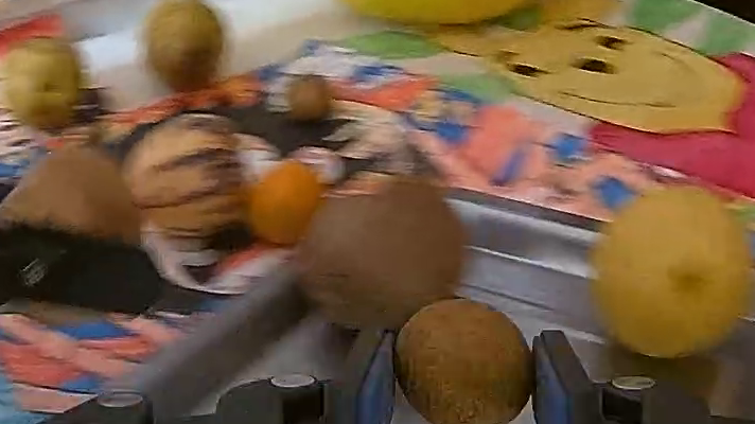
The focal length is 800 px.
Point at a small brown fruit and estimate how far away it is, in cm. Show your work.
Pixel: (462, 364)
Edges: (414, 315), (516, 417)
Span in the image = sqrt((516 - 414)^2 + (417 - 315)^2) = 144 px
True span ≈ 2.5 cm
Depth = focal length * true span / span in the image = 800 * 2.5 / 144 = 13.9 cm
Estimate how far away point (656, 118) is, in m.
0.423
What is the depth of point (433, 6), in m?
0.511
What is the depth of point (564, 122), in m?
0.392
